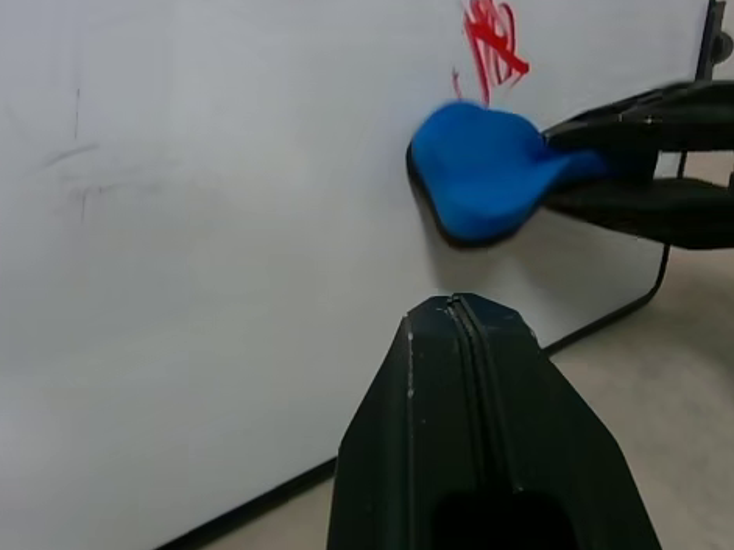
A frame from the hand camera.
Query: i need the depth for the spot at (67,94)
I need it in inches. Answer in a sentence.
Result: The estimated depth of the spot at (67,94) from the camera is 3.8 inches.
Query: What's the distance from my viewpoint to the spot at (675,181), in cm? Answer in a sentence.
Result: The spot at (675,181) lies at roughly 16.7 centimeters from the camera.
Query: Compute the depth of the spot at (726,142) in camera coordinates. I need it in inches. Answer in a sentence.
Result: The spot at (726,142) has a depth from the camera of 6.1 inches.
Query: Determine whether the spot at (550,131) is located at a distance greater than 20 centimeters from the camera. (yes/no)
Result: No
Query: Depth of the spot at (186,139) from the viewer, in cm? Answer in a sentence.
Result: The spot at (186,139) appears at a camera distance of 11.0 centimeters.
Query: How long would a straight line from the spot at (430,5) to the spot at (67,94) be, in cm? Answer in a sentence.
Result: The actual distance between the spot at (430,5) and the spot at (67,94) is close to 8.0 centimeters.
